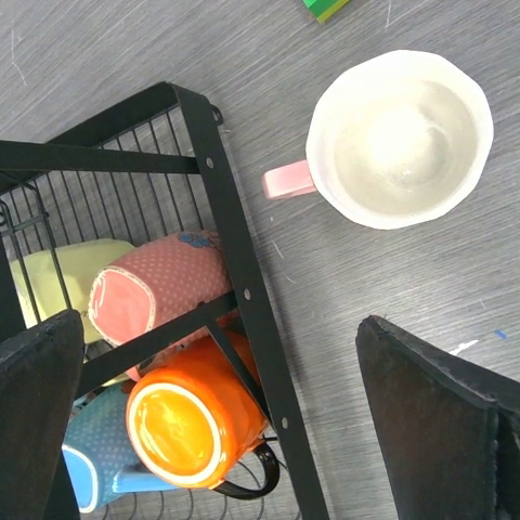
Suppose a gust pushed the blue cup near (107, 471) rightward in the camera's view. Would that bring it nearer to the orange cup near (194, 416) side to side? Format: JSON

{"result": "yes"}

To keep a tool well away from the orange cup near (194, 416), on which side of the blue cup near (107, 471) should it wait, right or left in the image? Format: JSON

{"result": "left"}

